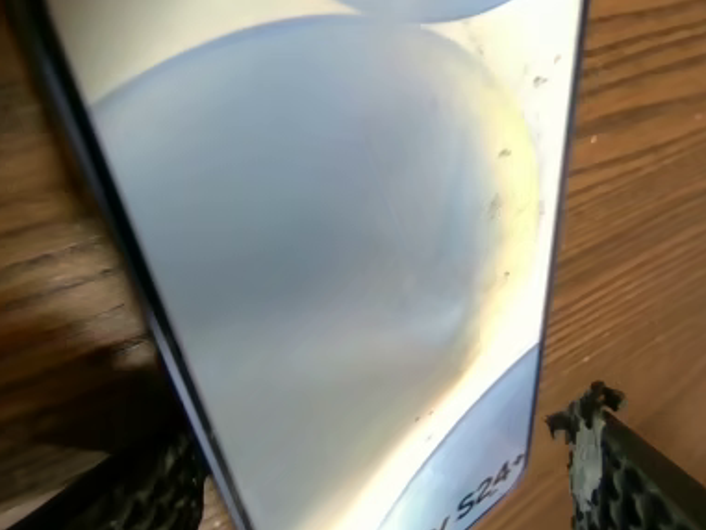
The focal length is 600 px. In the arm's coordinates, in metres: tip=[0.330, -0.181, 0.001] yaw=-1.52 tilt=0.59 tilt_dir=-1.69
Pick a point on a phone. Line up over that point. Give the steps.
Phone: pixel (306, 50)
Spot straight below the gripper: (326, 404)
Error right in the image ≈ -0.001 m
Error up in the image ≈ 0.059 m
Image right, in the arm's axes = (cos(yaw), sin(yaw)) = (cos(-1.52), sin(-1.52)) = (0.051, -0.999)
Image up, in the arm's axes = (-sin(yaw), cos(yaw)) = (0.999, 0.051)
Move = error right × image right + error up × image up = -0.001 × (0.051, -0.999) + 0.059 × (0.999, 0.051) = (0.059, 0.004) m
Goal = tip + move = (0.330, -0.181) + (0.059, 0.004) = (0.389, -0.177) m
Length of the move = √(0.059² + 0.004²) = 0.059 m
Lined up before moving (within 0.02 m)? 0.059 ≥ 0.02, so no
